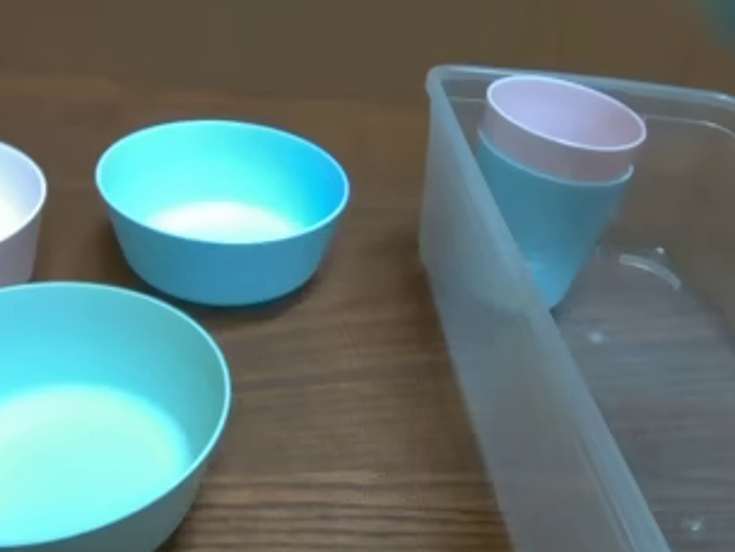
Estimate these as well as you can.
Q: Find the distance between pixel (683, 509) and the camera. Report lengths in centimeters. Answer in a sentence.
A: Pixel (683, 509) is at a depth of 30.9 cm.
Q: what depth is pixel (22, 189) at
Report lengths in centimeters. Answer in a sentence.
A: From the lens, pixel (22, 189) is about 37.5 cm away.
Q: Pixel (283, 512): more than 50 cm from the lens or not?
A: No.
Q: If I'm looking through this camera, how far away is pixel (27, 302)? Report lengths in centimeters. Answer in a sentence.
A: Looking through the camera, pixel (27, 302) is about 30.2 cm away.
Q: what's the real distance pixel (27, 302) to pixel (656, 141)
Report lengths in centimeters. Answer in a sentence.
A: The Euclidean distance from pixel (27, 302) to pixel (656, 141) measures 33.0 cm.
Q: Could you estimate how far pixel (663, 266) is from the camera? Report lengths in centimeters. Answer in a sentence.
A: In camera coordinates, pixel (663, 266) has a depth of 46.3 cm.
